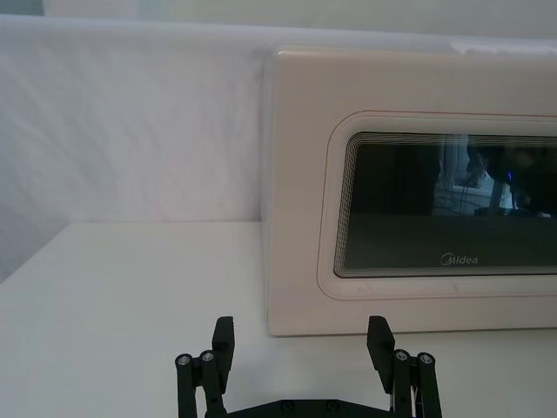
The camera sees the point at 332,154 at a depth of 248 millimeters.
As far as I can tell, the point at 132,313 is 372 millimeters from the camera.
Measured from the camera, the farther of the point at 83,21 and the point at 32,327 is the point at 83,21.
